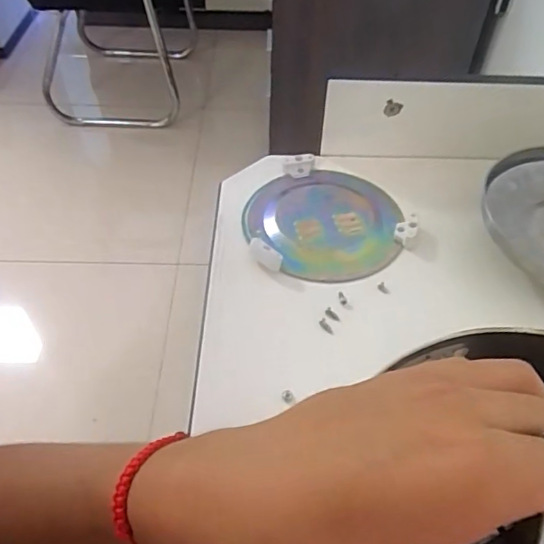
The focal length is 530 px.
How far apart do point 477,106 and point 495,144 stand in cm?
5.6

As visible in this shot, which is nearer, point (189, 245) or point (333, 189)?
point (333, 189)

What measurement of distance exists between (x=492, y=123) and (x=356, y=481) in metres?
0.490

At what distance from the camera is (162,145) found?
1.846 m

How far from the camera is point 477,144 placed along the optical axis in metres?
0.570

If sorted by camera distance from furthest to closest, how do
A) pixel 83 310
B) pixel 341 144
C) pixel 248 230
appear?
pixel 83 310 > pixel 341 144 > pixel 248 230

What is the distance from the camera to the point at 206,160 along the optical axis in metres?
1.842

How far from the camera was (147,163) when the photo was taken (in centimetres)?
190.9

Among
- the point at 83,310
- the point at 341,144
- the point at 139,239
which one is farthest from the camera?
the point at 139,239

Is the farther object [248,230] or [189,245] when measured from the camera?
[189,245]

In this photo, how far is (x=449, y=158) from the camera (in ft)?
1.912

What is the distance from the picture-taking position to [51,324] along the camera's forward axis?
1.384 m

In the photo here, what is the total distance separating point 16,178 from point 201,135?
2.489ft

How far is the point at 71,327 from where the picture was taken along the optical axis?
137.7 cm

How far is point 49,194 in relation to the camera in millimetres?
2009

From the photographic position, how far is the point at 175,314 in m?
1.363

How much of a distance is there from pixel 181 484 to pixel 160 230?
1914 millimetres

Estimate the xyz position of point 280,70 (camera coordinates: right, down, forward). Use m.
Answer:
(0.023, -0.528, 1.388)

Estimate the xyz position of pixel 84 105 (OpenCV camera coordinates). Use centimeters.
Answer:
(-62.3, -55.2, 175.2)

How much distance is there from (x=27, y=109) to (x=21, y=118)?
51 mm

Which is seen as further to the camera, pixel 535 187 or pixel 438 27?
pixel 438 27

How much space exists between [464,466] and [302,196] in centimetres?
40.3

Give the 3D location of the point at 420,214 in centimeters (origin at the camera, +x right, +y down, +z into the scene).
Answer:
(14.1, -5.4, 50.3)
